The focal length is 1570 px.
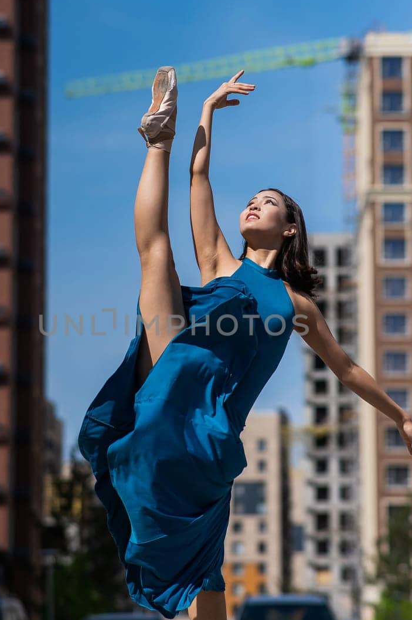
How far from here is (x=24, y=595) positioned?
76157 mm

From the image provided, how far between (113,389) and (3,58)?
75.3m

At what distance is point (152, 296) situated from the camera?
622cm

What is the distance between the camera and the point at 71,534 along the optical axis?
6819cm

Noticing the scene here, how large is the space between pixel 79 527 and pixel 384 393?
58942mm

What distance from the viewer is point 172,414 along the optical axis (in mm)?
6027

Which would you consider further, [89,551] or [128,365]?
[89,551]

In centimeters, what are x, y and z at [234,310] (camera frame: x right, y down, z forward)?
(11, 0, 633)

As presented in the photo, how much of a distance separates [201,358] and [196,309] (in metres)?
0.26

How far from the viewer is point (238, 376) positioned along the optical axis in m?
6.26

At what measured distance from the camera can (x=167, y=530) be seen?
5.99 metres

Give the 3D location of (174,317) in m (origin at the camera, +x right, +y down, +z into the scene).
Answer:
(-0.12, 0.03, 6.21)

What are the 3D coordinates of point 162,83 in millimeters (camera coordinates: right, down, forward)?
(-178, -930, 6446)

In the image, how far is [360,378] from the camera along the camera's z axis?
6.65 metres

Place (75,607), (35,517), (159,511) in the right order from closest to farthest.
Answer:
(159,511) → (75,607) → (35,517)

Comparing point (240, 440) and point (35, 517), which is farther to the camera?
point (35, 517)

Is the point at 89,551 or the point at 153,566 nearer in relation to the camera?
the point at 153,566

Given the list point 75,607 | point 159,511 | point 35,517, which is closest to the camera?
point 159,511

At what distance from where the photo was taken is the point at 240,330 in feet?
20.7

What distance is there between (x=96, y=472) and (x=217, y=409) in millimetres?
588

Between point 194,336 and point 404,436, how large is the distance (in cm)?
105

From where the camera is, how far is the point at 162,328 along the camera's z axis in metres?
6.19

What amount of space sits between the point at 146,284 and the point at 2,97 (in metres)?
74.9
